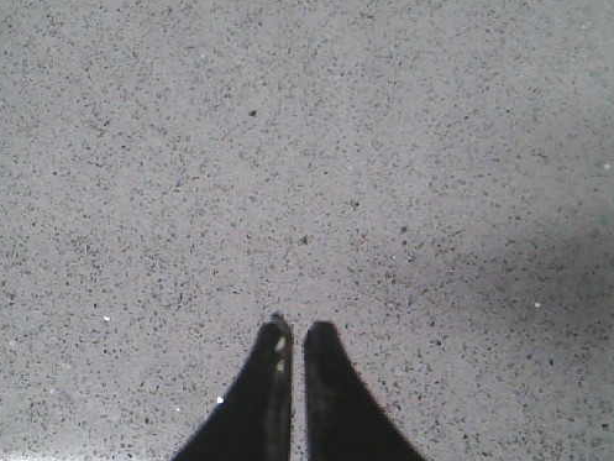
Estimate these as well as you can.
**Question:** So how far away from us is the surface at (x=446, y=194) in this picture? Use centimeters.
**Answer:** 36.2 centimeters

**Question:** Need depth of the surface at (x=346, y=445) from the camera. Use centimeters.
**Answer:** 7.6 centimeters

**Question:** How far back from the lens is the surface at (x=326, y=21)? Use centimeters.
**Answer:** 39.8 centimeters

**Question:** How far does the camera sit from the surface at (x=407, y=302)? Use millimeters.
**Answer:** 352 millimeters

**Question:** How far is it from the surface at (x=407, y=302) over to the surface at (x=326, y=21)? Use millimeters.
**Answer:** 191 millimeters

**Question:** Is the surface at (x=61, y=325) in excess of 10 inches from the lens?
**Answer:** yes

